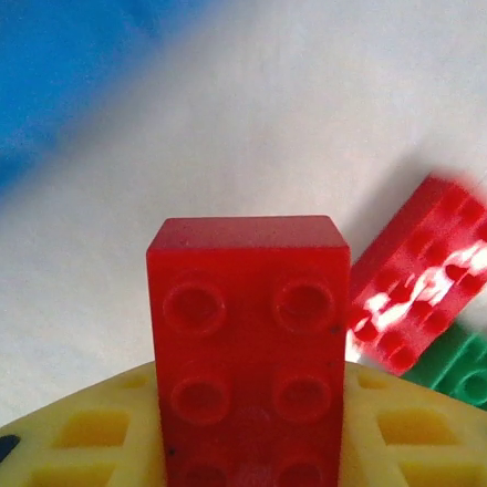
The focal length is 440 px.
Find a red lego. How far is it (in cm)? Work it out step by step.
Position in the image: (248, 292)
Edges: (155, 351), (343, 351)
Span in the image = 343 - 155 = 188 px
Real span ≈ 3.0 cm
Depth = focal length × real span / span in the image = 440 × 3.0 / 188 = 7.0 cm
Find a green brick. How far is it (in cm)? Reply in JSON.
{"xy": [469, 368], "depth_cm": 14.5}
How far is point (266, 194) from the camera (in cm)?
15.1
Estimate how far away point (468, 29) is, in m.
0.142
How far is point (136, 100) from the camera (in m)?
0.143
